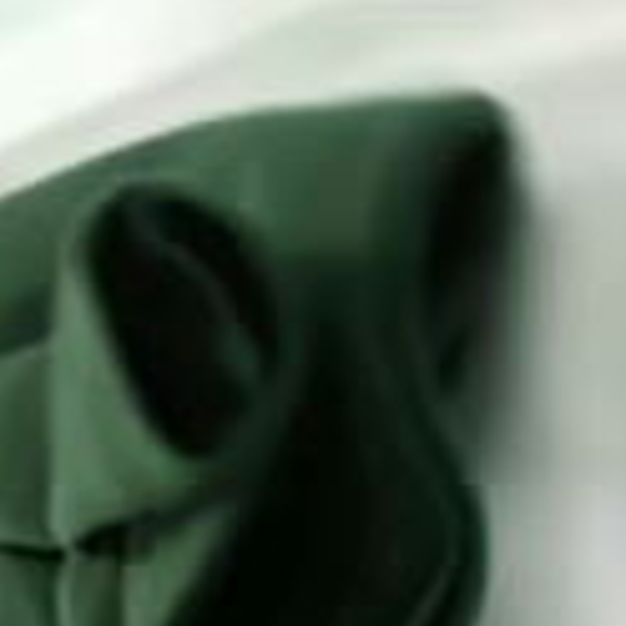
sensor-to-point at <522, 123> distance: 6.6 inches
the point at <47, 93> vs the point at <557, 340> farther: the point at <47, 93>
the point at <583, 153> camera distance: 6.4 inches
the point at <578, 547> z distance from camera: 6.9 inches
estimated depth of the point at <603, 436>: 6.6 inches
